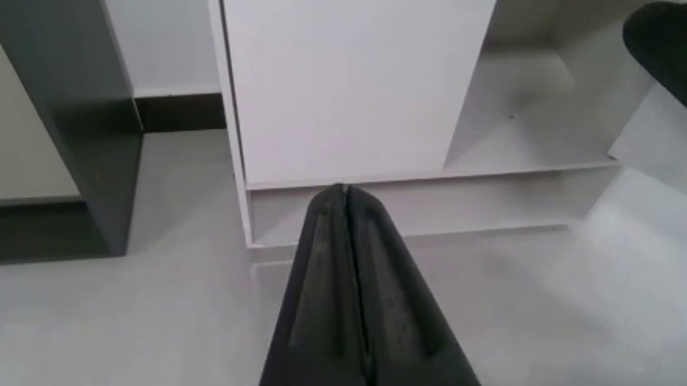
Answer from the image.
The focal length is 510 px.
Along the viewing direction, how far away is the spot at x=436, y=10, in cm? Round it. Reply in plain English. Looking through the camera, the spot at x=436, y=10 is about 50 cm away.
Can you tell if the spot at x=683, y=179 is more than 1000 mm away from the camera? no
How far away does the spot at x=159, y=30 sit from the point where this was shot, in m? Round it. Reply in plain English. The spot at x=159, y=30 lies at roughly 0.78 m from the camera.
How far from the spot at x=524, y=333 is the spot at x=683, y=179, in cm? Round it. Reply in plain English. The distance from the spot at x=683, y=179 to the spot at x=524, y=333 is 28 cm.
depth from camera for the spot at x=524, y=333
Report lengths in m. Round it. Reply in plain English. The distance between the lens and the spot at x=524, y=333 is 0.71 m.
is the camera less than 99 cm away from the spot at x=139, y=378 yes
